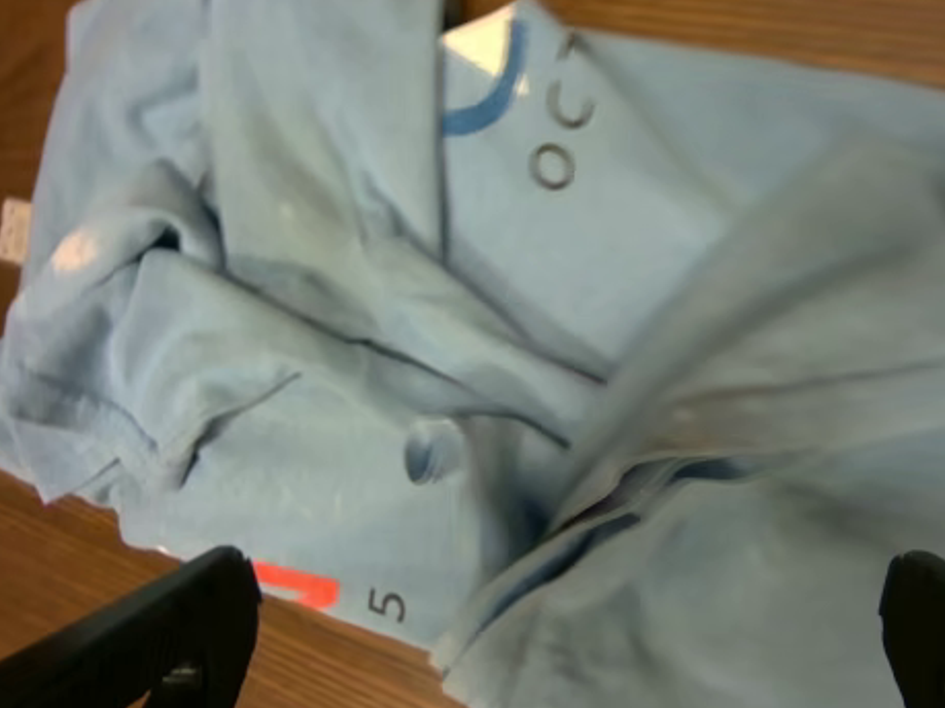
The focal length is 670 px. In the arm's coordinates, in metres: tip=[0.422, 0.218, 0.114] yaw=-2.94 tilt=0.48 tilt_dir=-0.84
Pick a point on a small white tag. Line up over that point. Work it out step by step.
Small white tag: pixel (13, 227)
Going straight down, the gripper lands at: (665, 449)
Error right in the picture ≈ -0.291 m
Error up in the picture ≈ 0.081 m
Picture right, in the arm's axes = (cos(yaw), sin(yaw)) = (cos(-2.94), sin(-2.94)) = (-0.980, -0.200)
Picture up, in the arm's axes = (-sin(yaw), cos(yaw)) = (0.200, -0.980)
Move = error right × picture right + error up × picture up = -0.291 × (-0.980, -0.200) + 0.081 × (0.200, -0.980) = (0.301, -0.021) m
Target = tip + move = (0.422, 0.218) + (0.301, -0.021) = (0.723, 0.197) m
Length of the move = √(0.301² + (-0.021)²) = 0.302 m
Lined up already (within 0.02 m)? 0.302 ≥ 0.02, so no
